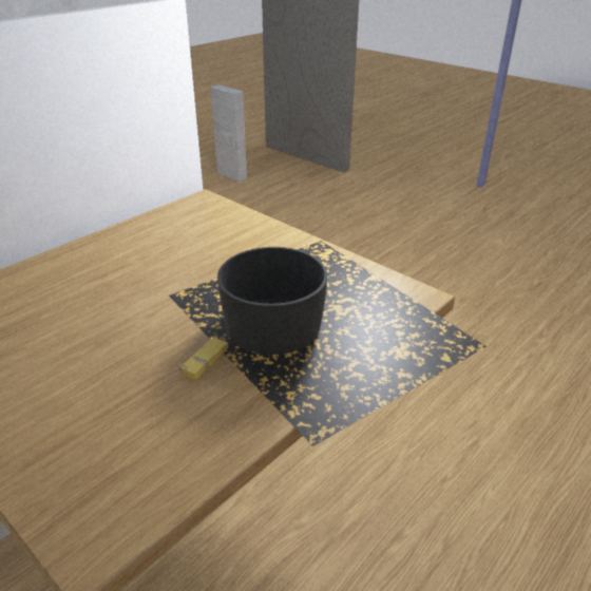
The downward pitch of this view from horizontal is 34°.
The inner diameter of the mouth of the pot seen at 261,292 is 15.7 cm.
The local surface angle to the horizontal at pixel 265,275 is 85°.
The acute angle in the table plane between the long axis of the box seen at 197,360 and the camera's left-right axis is 61°.
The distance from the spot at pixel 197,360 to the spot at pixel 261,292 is 19.0 cm.
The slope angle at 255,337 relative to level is 84°.
